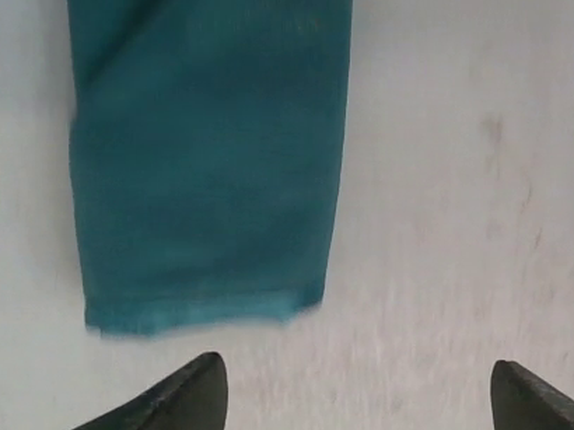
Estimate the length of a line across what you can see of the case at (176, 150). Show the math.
True size ≈ 9.0 cm
Edge pixels: (70, 150), (342, 150)
Size in the image = 342 - 70 = 272 px
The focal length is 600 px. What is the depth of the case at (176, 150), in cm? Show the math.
Depth = focal length × true size / size in the image = 600 × 9.0 / 272 = 19.9 cm
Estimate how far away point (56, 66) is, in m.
0.200
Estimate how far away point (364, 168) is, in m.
0.233
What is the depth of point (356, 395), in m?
0.270
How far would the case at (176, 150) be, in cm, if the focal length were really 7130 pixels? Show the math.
Depth = focal length × true size / size in the image = 7130 × 9.0 / 272 = 235.9 cm
